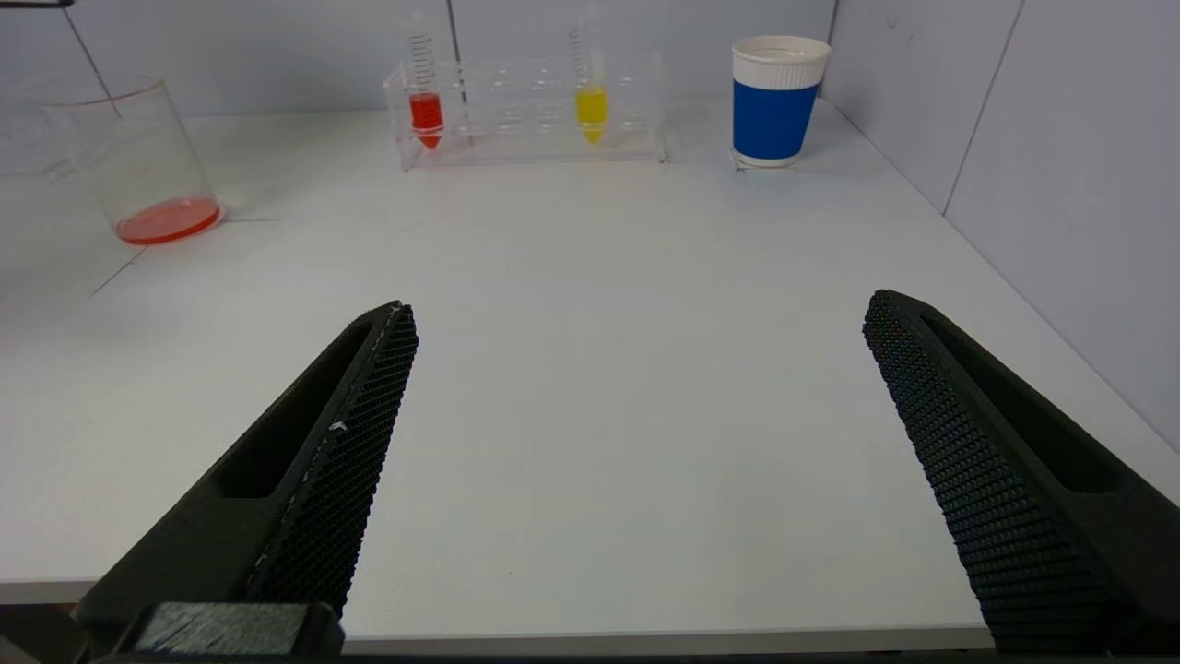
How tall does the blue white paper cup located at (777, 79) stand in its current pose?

4 in

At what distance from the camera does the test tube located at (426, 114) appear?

21 in

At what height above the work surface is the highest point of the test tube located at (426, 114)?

4 in

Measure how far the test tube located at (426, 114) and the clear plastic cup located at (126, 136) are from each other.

9 in

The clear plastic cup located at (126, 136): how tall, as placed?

4 in

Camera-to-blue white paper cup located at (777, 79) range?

18 in

